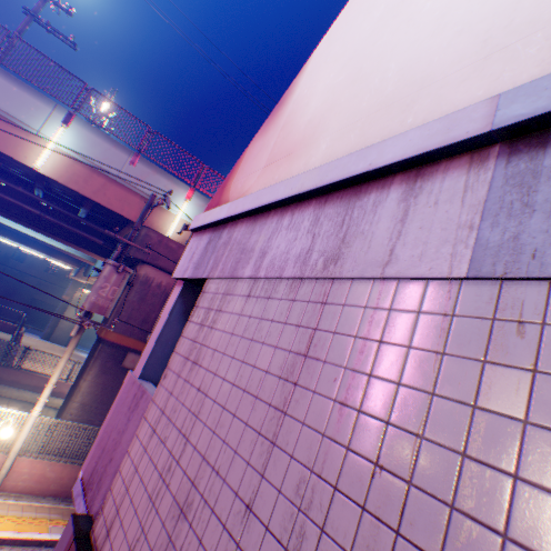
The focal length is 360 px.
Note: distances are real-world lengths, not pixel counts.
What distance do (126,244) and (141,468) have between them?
1083 cm

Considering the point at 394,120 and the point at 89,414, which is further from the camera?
the point at 89,414

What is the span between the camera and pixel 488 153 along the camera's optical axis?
1.35 meters

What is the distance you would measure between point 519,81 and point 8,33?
1677 centimetres

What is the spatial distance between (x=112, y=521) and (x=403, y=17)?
13.7 ft

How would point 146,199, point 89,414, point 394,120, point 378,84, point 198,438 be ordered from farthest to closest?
point 146,199
point 89,414
point 378,84
point 198,438
point 394,120

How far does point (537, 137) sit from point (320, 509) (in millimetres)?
1554

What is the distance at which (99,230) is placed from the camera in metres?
17.1

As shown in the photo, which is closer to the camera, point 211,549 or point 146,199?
point 211,549

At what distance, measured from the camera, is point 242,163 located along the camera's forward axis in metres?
4.09

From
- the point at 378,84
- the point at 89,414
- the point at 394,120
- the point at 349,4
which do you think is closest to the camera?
the point at 394,120

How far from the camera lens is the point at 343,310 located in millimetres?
1650

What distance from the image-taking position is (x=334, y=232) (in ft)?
6.44

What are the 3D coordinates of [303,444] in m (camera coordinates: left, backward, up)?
(-0.12, -1.48, -0.70)

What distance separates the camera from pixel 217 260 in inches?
128

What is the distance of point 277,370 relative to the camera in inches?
73.0

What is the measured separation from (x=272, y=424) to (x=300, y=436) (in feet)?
0.70

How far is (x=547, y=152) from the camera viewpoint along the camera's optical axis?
1.16m

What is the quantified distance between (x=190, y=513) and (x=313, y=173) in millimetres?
2077

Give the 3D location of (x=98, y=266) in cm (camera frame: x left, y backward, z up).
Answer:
(976, -2052, 54)

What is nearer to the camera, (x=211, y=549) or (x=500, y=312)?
(x=500, y=312)

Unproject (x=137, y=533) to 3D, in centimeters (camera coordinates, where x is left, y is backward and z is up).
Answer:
(83, -224, -157)

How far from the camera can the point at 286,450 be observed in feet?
5.08
